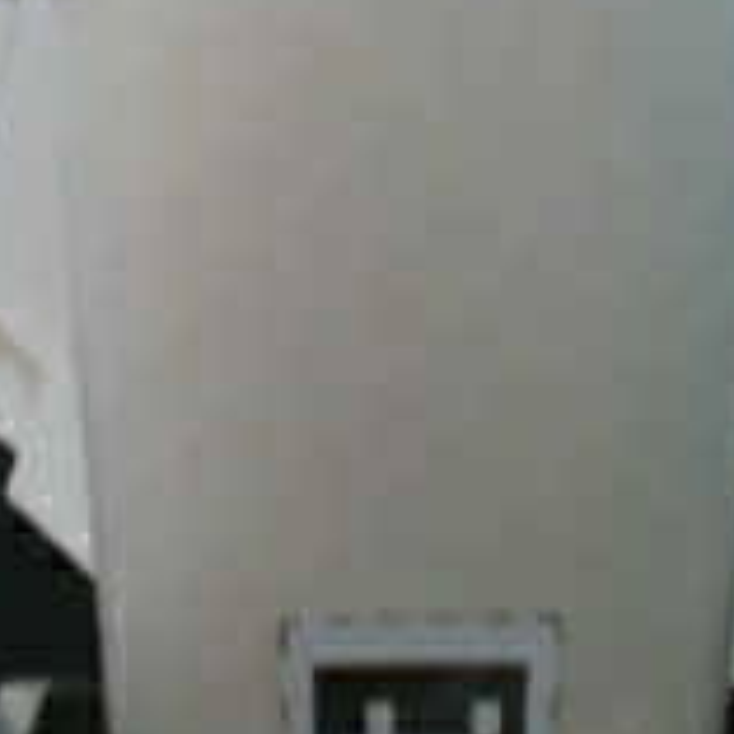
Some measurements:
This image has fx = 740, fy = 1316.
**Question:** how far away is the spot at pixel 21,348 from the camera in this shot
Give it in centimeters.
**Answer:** about 9.8cm

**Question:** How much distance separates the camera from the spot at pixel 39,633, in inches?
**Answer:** about 10.4in

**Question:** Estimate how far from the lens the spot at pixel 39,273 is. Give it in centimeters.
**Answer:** about 9.7cm

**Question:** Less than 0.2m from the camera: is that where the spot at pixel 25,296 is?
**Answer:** yes

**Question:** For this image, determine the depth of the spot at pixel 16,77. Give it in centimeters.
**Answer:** about 9.4cm

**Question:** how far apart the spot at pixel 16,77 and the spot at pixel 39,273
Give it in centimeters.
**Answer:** about 1.4cm

